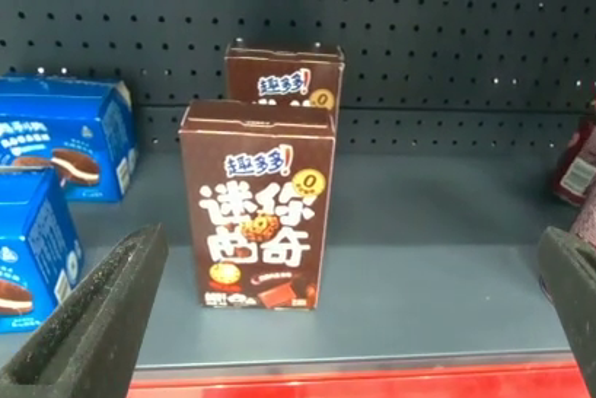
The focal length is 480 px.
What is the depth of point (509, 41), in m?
0.491
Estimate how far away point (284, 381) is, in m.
0.337
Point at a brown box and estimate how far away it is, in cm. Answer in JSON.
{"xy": [258, 147], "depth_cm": 28.0}
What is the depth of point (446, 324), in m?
0.377
